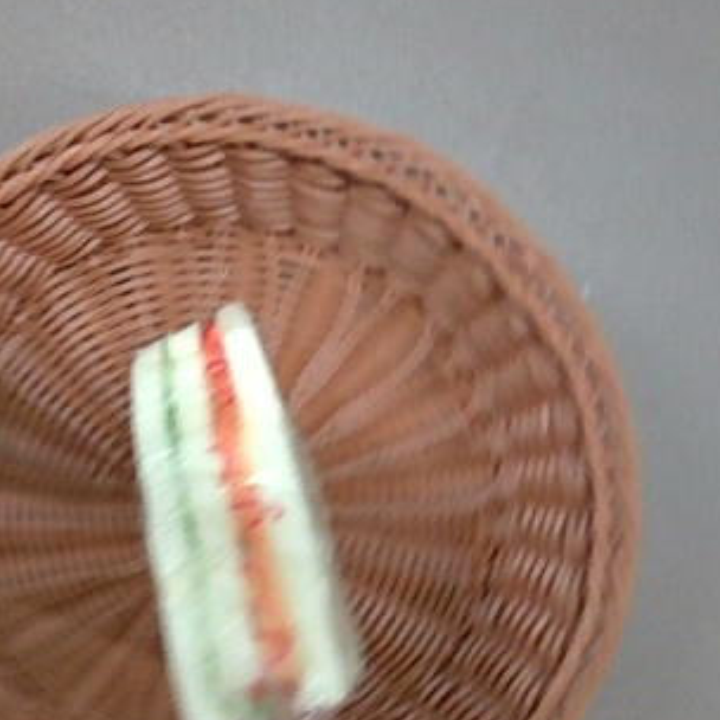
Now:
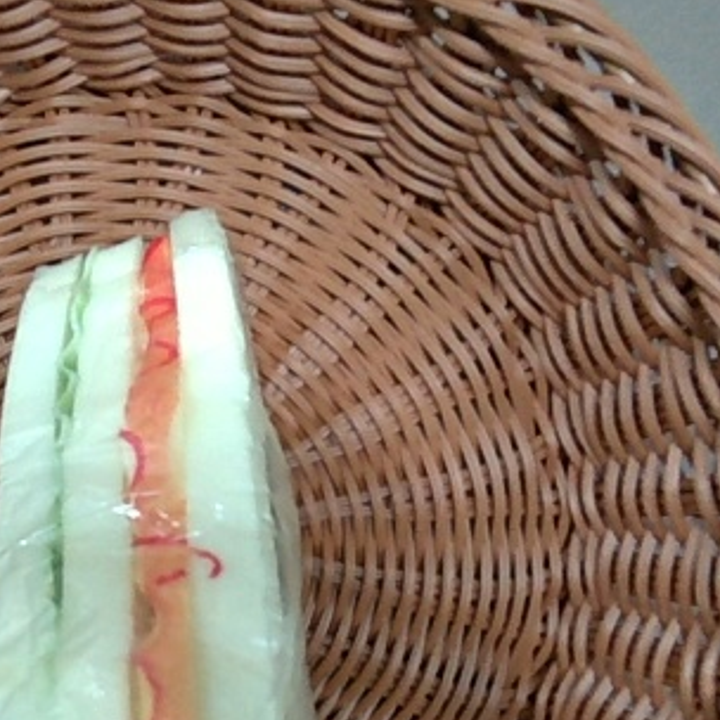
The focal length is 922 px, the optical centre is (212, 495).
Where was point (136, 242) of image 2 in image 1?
[195, 327]
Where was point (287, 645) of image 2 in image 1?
[325, 547]
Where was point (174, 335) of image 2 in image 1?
[230, 386]
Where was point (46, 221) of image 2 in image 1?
[134, 318]
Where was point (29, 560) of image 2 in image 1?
[176, 526]
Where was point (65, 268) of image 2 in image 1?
[153, 349]
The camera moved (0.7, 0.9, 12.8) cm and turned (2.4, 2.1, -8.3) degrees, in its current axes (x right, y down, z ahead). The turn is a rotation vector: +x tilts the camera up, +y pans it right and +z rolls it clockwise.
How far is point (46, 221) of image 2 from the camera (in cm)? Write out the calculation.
Match in image 1: (134, 318)
Lens distortion: small
With the camera's turn undone = (134, 318) rotated by (-2.4, -2.1, 8.3) degrees = (124, 345)
Parallax in y = 345 - 221 = 124 px
Pixels from centre = 345 - 495 = -150 px
Depth = (focal length * move down - pixels from centre * move ahead) / parallax = (922 * 0.9 - (-150) * 12.8) / 124 = (829.8 - (-1920)) / 124 = 2749.8 / 124 = 22.2 cm
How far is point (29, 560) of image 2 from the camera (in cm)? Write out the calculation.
Match in image 1: (176, 526)
Lens distortion: small
With the camera's turn undone = (176, 526) rotated by (-2.4, -2.1, 8.3) degrees = (135, 557)
Parallax in x = 135 - 29 = 106 px
Pixels from centre = 135 - 212 = -77 px
Depth = (focal length * move right - pixels from centre * move ahead) / parallax = (922 * 0.7 - (-77) * 12.8) / 106 = (645.4 - (-985.6)) / 106 = 1631 / 106 = 15.4 cm
